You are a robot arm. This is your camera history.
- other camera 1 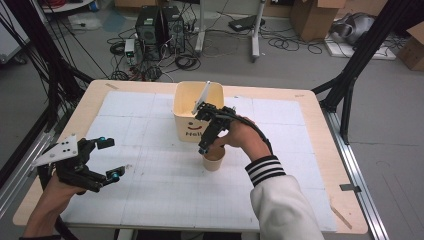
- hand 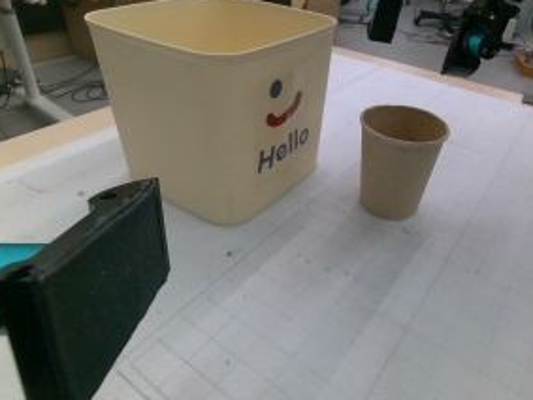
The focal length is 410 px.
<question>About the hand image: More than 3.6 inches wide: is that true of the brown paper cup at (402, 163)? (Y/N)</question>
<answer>N.</answer>
